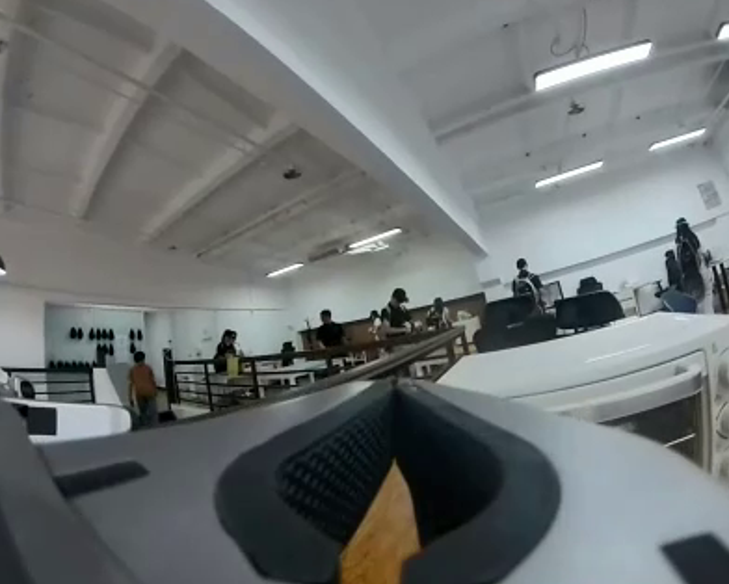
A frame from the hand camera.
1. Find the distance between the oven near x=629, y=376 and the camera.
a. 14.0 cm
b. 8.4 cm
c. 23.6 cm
c
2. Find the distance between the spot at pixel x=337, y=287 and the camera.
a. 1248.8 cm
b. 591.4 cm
b
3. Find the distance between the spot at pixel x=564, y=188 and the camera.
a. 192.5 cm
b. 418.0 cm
b
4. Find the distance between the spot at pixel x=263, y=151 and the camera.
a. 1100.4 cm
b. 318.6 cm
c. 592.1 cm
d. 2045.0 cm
b
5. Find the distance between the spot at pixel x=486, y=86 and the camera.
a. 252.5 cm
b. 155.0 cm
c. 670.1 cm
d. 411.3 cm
a
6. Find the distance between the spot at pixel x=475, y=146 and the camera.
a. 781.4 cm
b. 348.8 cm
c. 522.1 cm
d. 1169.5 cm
b
